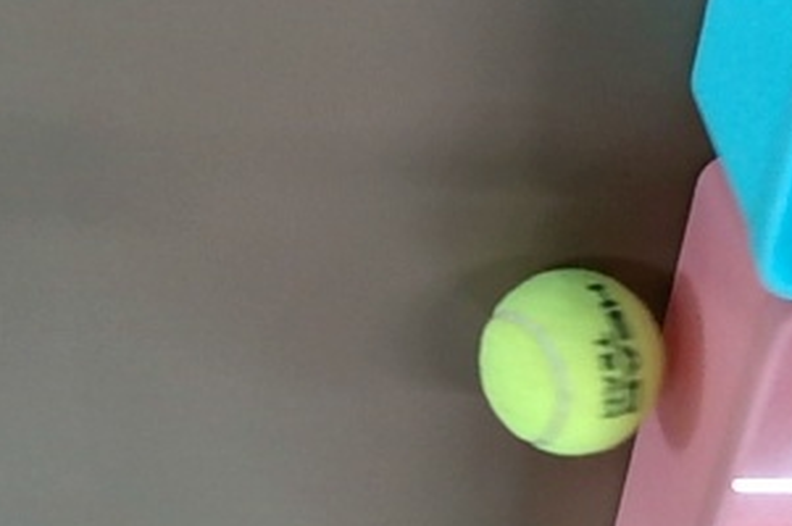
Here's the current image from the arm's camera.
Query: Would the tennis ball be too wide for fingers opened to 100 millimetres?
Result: No.
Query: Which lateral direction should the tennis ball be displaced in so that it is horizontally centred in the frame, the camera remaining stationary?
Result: Left.
